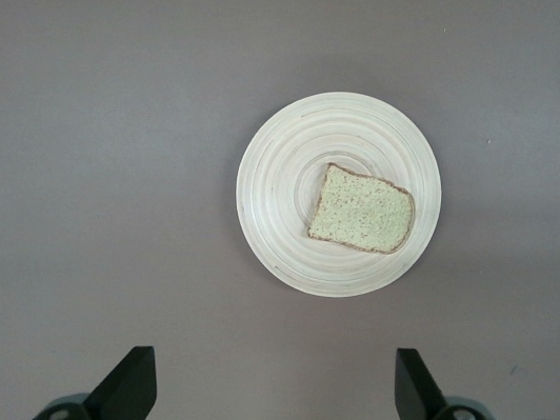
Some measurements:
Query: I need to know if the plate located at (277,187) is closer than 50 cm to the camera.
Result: Nope
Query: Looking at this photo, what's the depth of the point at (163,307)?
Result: Approx. 67.2 cm
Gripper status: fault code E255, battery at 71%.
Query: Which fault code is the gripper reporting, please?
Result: The fault code is E255.
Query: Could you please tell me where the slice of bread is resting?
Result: The slice of bread is resting on a round, pale plate.
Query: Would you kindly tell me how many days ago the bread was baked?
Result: I'm sorry, but the photo can't show how many days ago the bread was baked.
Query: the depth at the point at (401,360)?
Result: Approx. 15.0 cm
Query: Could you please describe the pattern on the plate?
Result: The plate has a pattern of thin concentric rings.
